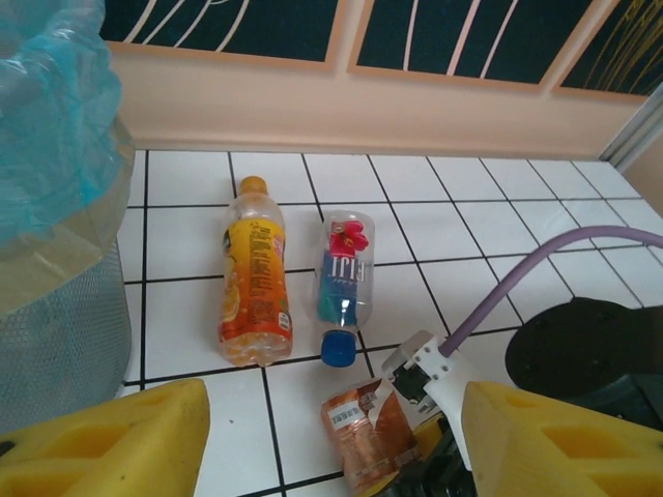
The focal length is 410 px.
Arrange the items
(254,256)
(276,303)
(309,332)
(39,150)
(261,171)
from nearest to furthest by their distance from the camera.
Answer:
(39,150) → (276,303) → (254,256) → (309,332) → (261,171)

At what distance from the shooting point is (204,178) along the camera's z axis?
1.636 feet

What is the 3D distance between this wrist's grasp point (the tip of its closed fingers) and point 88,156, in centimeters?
12.3

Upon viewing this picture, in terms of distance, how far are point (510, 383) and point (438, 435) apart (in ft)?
0.546

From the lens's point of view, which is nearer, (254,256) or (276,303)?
(276,303)

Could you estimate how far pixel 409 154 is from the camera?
642 mm

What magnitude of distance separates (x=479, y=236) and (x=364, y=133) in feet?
0.757

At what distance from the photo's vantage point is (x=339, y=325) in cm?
36.8

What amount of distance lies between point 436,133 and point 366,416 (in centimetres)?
49.9

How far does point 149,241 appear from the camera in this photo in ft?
1.388

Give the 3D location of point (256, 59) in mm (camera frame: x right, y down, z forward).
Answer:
(-89, -233, 496)

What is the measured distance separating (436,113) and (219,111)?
324 millimetres

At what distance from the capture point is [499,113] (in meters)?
0.658

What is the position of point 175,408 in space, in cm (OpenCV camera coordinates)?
(-2.9, 3.0, 7.7)

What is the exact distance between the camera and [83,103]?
0.140 meters

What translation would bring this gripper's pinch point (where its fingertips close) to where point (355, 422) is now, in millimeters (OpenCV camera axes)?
(17, 89, 198)

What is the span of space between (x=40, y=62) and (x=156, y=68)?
408 mm

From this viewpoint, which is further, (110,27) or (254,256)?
(110,27)

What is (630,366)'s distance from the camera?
15.1 centimetres

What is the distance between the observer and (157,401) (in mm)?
79

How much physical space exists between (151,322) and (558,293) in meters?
0.471

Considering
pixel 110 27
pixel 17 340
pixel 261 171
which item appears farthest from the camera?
pixel 261 171

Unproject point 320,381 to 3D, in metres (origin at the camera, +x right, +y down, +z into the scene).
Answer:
(-0.008, 0.118, 0.370)

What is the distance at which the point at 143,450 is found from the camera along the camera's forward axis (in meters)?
0.064

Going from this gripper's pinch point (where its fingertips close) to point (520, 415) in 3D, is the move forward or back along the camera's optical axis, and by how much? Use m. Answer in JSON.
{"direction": "back", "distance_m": 0.021}

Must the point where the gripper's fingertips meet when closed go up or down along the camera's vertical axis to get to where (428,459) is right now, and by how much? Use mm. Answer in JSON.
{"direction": "down", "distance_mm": 94}

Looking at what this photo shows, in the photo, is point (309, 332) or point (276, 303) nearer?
point (276, 303)
